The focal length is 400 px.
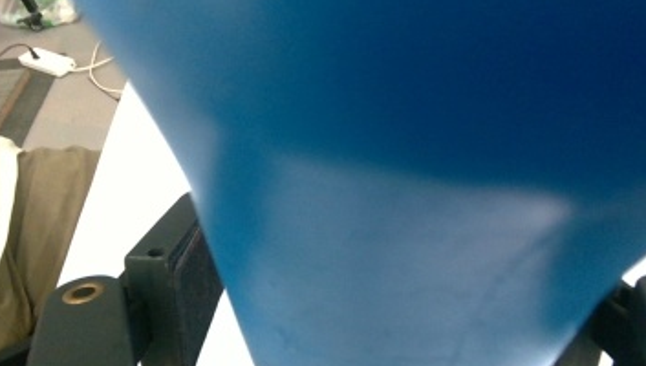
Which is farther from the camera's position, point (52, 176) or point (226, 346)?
point (52, 176)

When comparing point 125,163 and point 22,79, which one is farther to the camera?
point 22,79

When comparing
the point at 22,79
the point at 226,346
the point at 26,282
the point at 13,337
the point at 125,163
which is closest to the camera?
the point at 226,346

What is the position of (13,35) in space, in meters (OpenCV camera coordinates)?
(-1.289, -0.614, 1.632)

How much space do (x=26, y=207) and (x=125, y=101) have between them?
0.144m

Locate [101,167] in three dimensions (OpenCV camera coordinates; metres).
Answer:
(-0.129, -0.009, 0.229)

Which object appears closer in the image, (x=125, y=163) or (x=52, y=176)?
(x=125, y=163)

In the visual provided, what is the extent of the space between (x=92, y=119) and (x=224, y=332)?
53.65 inches

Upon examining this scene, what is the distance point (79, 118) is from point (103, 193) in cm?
130.5

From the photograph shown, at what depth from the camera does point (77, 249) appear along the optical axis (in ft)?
0.627

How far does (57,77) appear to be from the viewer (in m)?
1.461

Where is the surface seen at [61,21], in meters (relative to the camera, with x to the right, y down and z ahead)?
(-1.138, -0.705, 1.706)

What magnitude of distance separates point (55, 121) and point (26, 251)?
3.909 ft

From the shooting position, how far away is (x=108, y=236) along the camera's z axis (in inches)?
7.71

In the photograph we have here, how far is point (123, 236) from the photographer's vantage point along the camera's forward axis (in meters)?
0.195

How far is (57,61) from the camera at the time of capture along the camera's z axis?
58.58 inches

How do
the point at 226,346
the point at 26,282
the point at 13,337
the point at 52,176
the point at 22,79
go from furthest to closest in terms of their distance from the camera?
1. the point at 22,79
2. the point at 52,176
3. the point at 26,282
4. the point at 13,337
5. the point at 226,346

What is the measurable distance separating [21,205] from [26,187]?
0.017 metres

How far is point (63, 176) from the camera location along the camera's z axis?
0.347 m

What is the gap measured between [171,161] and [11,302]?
0.187 meters

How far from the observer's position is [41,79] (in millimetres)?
1454

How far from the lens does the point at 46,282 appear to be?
12.73 inches

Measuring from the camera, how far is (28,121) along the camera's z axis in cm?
128.7
